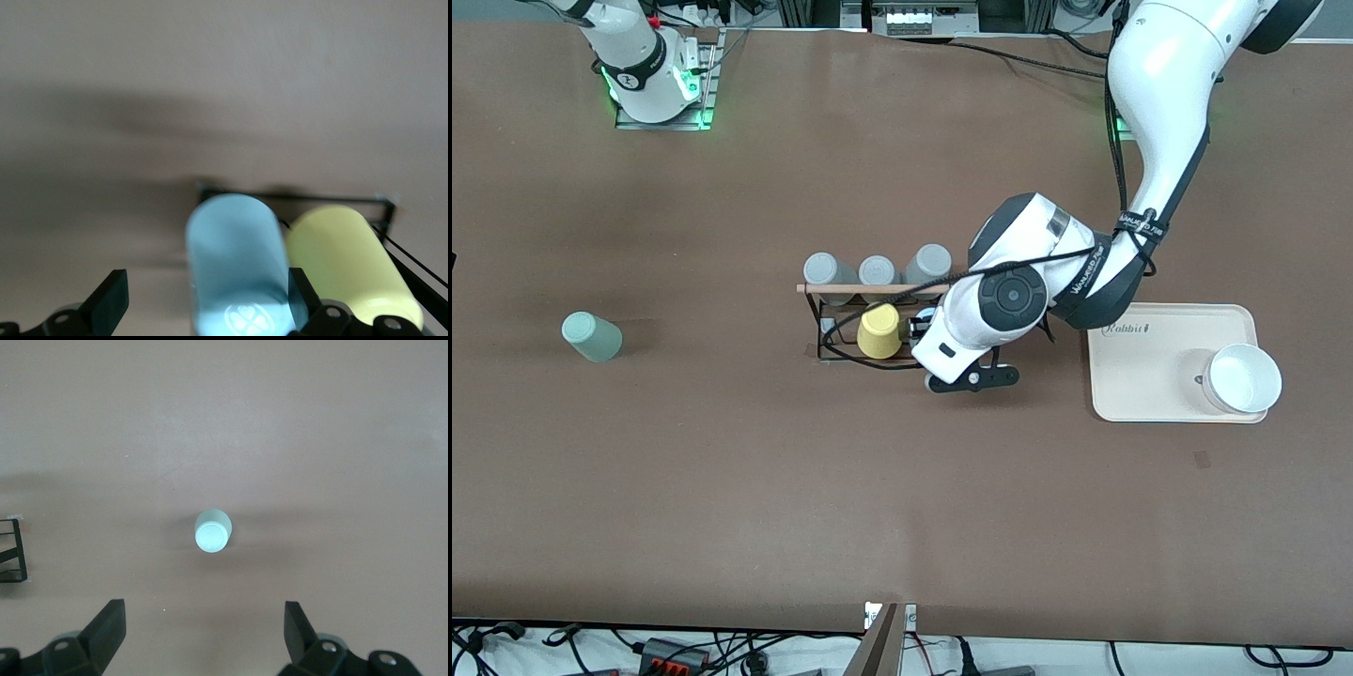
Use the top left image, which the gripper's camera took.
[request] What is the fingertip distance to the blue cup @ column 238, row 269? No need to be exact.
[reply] 2 cm
